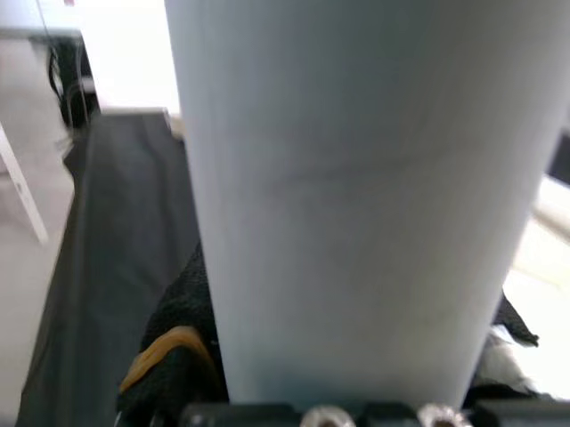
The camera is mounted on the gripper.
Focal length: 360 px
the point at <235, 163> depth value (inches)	2
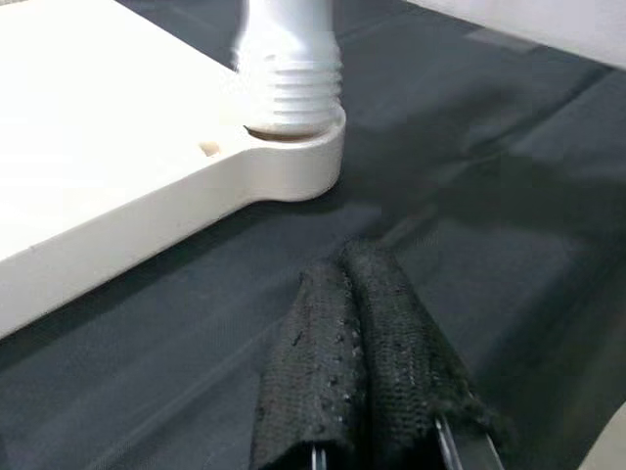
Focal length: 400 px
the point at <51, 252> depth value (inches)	6
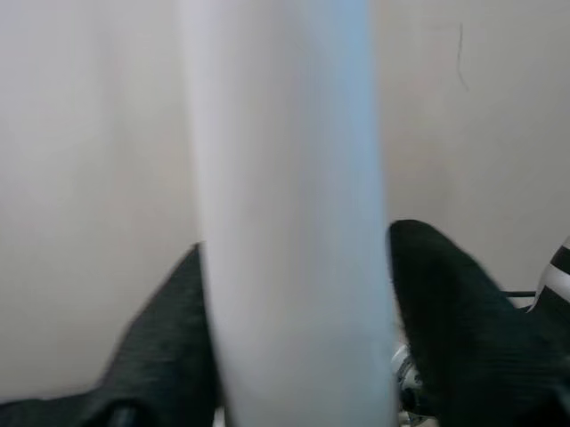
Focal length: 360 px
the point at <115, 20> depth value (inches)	14
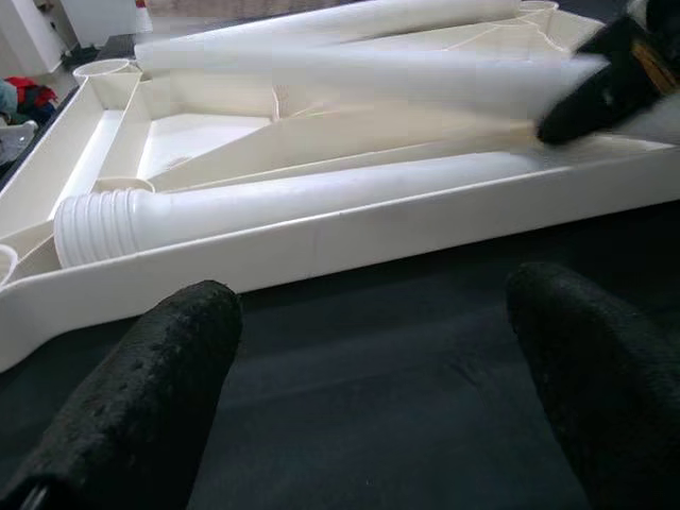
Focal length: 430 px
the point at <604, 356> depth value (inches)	3
